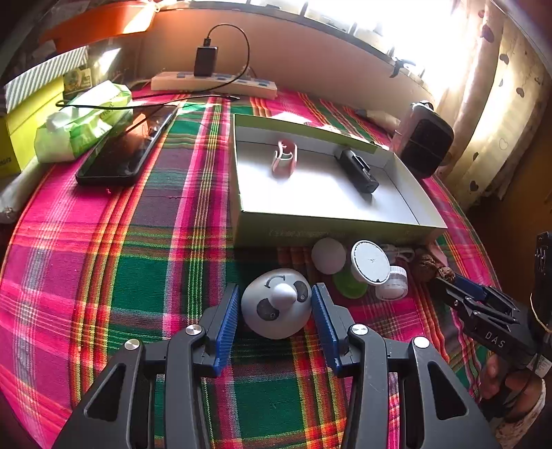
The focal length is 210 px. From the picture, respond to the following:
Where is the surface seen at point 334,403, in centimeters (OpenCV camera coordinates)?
(3.6, 10.4, 9.7)

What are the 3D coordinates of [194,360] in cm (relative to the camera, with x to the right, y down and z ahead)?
(-3.0, 4.6, 6.4)

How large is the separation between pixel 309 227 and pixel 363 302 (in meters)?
0.073

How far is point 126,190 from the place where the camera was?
0.146m

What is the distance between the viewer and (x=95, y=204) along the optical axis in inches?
5.09

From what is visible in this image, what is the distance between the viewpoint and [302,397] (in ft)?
0.318

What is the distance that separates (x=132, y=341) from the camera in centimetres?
6.2

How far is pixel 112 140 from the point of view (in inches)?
6.54

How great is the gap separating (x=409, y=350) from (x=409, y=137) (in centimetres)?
35.0

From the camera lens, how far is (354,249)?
133 millimetres

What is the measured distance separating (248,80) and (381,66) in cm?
39.6

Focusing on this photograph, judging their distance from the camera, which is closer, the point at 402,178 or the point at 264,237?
the point at 264,237

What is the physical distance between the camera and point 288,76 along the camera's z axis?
1.443ft

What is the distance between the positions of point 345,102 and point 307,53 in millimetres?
183

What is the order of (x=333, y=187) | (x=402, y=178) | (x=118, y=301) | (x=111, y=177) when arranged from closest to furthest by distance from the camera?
1. (x=118, y=301)
2. (x=111, y=177)
3. (x=333, y=187)
4. (x=402, y=178)

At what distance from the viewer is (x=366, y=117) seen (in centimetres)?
47.4

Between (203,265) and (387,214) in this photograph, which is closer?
(203,265)

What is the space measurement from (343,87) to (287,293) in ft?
1.950

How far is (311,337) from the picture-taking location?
12.2 cm

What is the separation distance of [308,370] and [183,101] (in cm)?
38.7

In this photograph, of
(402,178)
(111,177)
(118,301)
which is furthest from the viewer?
(402,178)

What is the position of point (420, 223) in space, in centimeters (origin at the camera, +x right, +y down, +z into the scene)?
(19.0, -1.5, 23.3)

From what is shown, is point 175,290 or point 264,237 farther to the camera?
point 264,237
